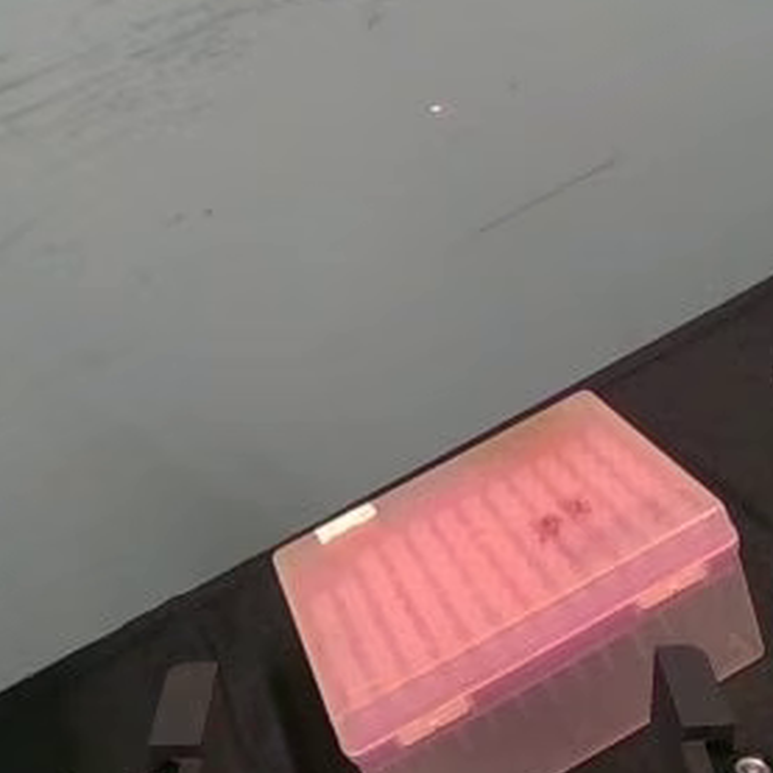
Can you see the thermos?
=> no
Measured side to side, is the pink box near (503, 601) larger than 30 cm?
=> no
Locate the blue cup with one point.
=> The camera can't see the blue cup from here.
